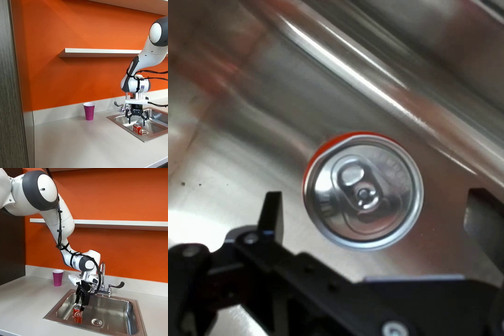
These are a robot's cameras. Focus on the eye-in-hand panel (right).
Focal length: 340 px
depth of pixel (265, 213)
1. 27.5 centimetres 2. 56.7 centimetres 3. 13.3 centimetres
3. 13.3 centimetres
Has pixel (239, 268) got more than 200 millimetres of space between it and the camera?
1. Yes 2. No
2. No
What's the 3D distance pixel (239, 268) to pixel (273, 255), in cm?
1.6 centimetres.
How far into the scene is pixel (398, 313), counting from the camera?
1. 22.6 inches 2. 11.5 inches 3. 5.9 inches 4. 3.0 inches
4. 3.0 inches
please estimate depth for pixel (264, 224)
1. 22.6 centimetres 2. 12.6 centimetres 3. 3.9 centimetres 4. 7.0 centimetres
2. 12.6 centimetres
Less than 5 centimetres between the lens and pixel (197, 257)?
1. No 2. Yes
1. No
